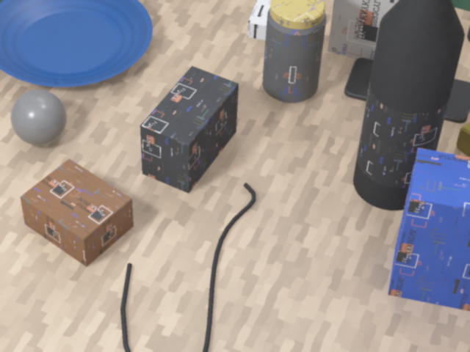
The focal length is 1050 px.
The plate at 71,39 sits 1.40 meters from the camera.
The box at 77,212 sits 1.14 meters from the camera.
The spot at 408,256 sits 1.08 meters from the camera.
The spot at 323,182 sits 1.25 meters from the camera.
The ball at 38,117 sits 1.22 meters from the camera.
The jar at 294,49 sits 1.27 meters from the camera.
The estimated depth of the spot at 54,128 from the camera is 1.24 meters.
